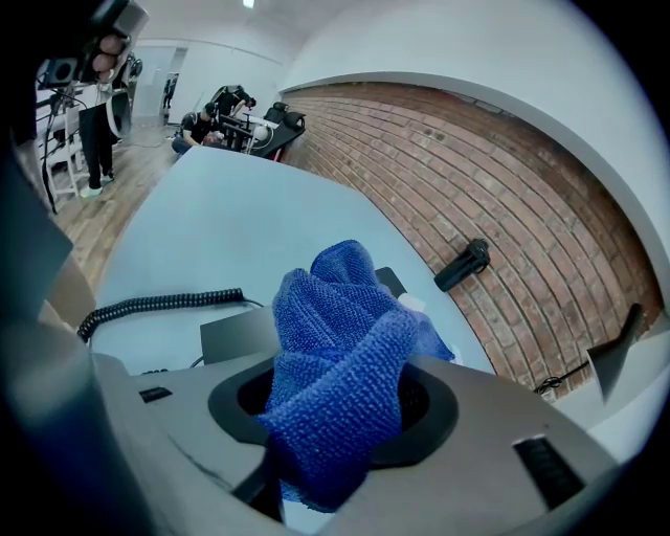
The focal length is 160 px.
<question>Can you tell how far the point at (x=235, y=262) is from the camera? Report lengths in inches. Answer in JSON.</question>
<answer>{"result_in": 7.3}</answer>
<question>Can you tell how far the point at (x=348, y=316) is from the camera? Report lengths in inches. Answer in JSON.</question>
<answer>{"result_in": 3.1}</answer>
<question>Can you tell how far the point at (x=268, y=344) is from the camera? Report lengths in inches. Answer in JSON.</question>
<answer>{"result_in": 4.2}</answer>
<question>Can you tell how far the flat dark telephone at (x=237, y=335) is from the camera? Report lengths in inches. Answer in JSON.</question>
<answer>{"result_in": 4.1}</answer>
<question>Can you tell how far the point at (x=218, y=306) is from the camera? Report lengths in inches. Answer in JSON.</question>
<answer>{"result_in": 5.6}</answer>
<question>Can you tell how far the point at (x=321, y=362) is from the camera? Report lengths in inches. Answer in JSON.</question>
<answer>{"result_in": 2.5}</answer>
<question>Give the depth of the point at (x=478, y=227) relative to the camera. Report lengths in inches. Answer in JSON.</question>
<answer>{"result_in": 16.9}</answer>
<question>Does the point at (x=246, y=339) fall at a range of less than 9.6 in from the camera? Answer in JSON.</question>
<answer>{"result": true}</answer>
